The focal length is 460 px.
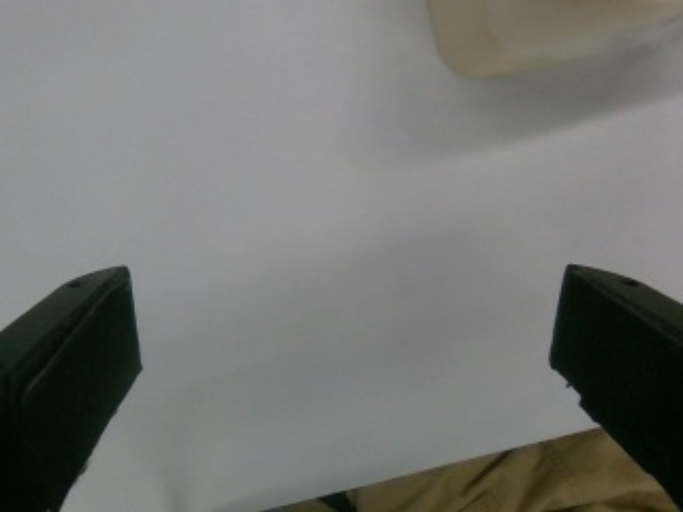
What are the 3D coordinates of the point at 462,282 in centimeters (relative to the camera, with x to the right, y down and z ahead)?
(7.9, 1.8, 31.5)

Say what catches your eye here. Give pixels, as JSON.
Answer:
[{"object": "container", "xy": [538, 33]}]

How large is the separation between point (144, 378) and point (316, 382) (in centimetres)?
11.2

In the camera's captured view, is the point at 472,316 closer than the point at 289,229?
No

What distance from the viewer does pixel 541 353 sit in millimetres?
334

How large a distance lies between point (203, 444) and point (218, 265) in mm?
122

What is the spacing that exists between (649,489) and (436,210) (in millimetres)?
347

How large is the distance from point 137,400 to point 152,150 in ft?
0.521

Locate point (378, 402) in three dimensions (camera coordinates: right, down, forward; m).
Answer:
(0.024, 0.099, 0.318)

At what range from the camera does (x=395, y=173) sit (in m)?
0.295

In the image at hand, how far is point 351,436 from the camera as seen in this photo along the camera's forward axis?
319 mm

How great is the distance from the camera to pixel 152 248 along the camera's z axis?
27.5cm

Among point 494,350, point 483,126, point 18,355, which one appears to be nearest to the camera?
point 18,355

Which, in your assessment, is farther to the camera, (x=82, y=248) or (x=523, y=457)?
(x=523, y=457)

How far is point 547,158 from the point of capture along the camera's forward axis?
31.2 centimetres

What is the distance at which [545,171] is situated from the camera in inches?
12.32

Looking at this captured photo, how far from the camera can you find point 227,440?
303 millimetres

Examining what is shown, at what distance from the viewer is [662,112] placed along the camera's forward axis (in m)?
0.321
